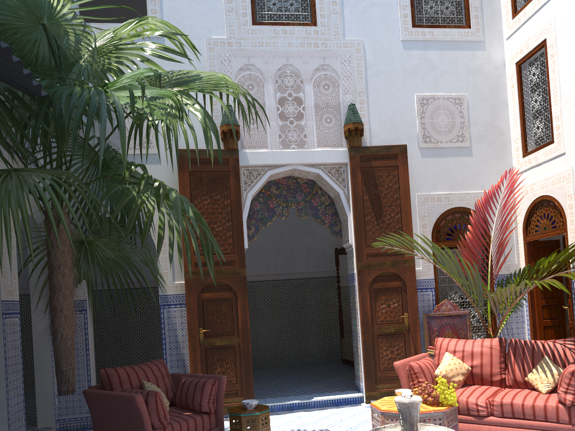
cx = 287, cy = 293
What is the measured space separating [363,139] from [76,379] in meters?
3.57

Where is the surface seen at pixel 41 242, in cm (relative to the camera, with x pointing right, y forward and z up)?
(-218, 436, 45)

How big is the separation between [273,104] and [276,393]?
9.68 feet

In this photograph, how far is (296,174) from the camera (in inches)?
198

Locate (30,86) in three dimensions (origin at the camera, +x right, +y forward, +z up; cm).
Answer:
(-121, 233, 98)

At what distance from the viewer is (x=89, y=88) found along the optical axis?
2.62 m

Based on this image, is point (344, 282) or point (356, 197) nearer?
point (356, 197)

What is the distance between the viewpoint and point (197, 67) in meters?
4.71

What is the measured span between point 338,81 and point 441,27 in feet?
4.16

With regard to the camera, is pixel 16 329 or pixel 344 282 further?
pixel 344 282

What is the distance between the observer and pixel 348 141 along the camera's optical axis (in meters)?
4.82

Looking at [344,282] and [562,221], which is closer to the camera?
[562,221]

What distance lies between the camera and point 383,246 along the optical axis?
4505 mm

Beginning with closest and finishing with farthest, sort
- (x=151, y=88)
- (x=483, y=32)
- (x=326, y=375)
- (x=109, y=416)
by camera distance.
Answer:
1. (x=151, y=88)
2. (x=109, y=416)
3. (x=483, y=32)
4. (x=326, y=375)

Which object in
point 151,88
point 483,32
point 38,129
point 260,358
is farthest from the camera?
point 260,358

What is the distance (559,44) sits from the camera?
436 centimetres

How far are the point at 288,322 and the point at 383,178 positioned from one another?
3274 millimetres

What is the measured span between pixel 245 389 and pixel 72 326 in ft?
5.82

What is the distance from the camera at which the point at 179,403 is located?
3.56m

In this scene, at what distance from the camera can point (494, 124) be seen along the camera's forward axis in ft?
16.8

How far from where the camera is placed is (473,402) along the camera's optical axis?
3.37 metres

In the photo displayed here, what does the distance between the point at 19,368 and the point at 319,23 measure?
13.7 ft

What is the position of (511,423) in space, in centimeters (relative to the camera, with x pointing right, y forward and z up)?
(147, 323, -86)
